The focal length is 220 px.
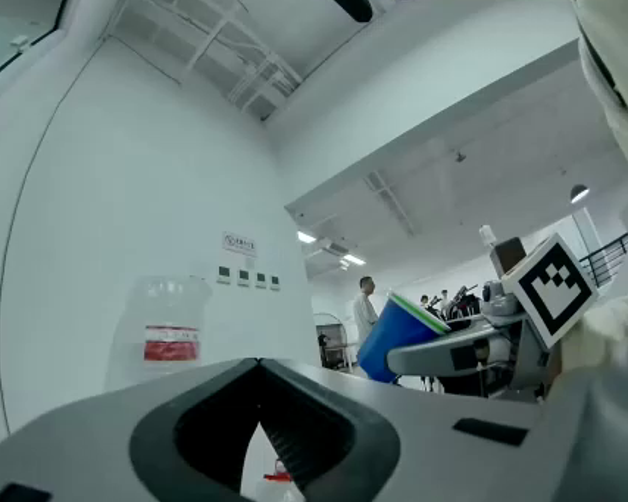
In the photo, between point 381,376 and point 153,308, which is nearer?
point 381,376

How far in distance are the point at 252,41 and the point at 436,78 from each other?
5.054ft

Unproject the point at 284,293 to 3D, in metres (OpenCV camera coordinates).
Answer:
(-0.205, 0.307, 1.560)

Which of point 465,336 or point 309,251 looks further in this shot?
point 309,251

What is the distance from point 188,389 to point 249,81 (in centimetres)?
253.6

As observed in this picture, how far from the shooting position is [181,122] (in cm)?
123.7

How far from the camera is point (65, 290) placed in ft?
1.503

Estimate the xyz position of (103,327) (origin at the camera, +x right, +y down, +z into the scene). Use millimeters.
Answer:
(-730, 285, 544)

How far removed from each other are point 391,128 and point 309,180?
787 mm

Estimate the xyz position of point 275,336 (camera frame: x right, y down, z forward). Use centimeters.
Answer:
(-22.4, 53.3, 131.0)

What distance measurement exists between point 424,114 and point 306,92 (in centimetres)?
135.2

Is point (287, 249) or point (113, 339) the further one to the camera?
point (287, 249)

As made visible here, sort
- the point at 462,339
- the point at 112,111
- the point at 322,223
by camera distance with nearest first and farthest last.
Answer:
the point at 462,339
the point at 112,111
the point at 322,223

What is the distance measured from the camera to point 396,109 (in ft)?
4.938

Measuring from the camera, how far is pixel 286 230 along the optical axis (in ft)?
6.247

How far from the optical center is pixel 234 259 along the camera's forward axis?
124.5cm

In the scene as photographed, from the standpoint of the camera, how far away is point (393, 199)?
4.247 meters

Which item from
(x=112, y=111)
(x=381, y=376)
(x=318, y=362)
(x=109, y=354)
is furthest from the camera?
(x=318, y=362)

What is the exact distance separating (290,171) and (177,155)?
3.776 ft

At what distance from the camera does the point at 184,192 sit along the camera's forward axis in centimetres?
108.5

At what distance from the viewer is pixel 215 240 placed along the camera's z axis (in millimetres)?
1167

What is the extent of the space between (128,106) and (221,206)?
872 mm

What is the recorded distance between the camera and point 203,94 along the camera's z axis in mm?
1575
